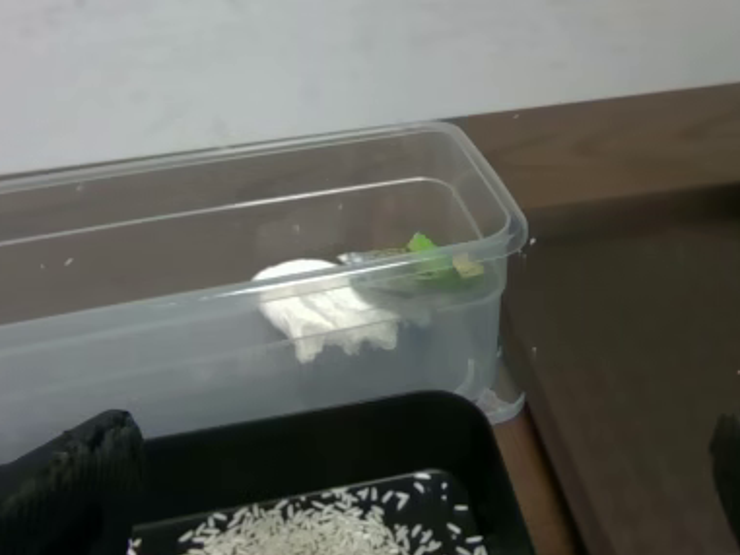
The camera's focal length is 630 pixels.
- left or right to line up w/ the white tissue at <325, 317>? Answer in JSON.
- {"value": "left"}
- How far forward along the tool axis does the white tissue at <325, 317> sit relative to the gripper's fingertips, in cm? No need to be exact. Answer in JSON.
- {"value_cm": 14}
